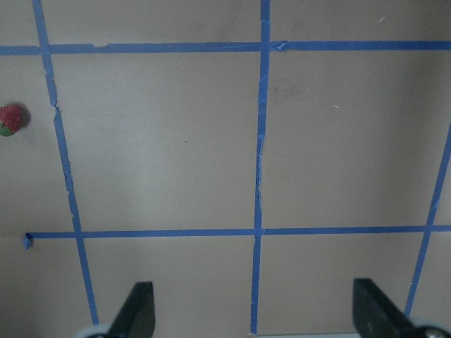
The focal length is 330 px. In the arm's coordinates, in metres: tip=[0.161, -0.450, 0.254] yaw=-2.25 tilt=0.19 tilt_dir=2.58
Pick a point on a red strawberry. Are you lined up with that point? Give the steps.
Red strawberry: at (10, 113)
Where the gripper would land: (232, 155)
Gap right in the image ≈ -0.250 m
Gap up in the image ≈ 0.062 m
Image right, in the arm's axes = (cos(yaw), sin(yaw)) = (cos(-2.25), sin(-2.25)) = (-0.628, -0.778)
Image up, in the arm's axes = (-sin(yaw), cos(yaw)) = (0.778, -0.628)
Move = gap right × image right + gap up × image up = -0.250 × (-0.628, -0.778) + 0.062 × (0.778, -0.628) = (0.205, 0.156) m
Target = tip + move = (0.161, -0.450) + (0.205, 0.156) = (0.366, -0.294) m
Length of the move = √(0.205² + 0.156²) = 0.258 m
Lined up (within 0.02 m)? 0.258 ≥ 0.02, so no
